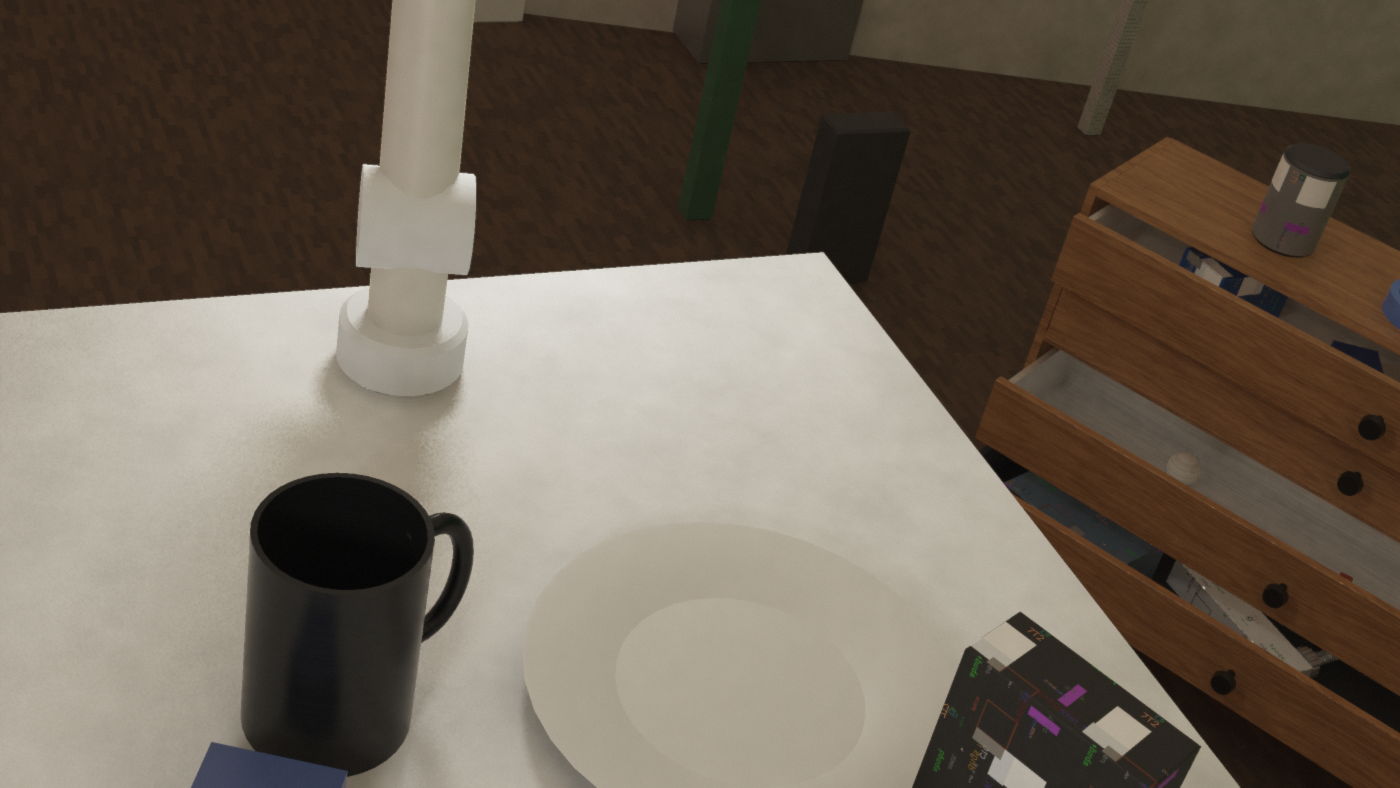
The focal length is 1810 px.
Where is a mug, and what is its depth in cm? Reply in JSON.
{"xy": [341, 643], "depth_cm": 76.1}
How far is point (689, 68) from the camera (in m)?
3.306
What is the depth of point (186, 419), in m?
0.989
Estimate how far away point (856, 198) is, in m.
2.708
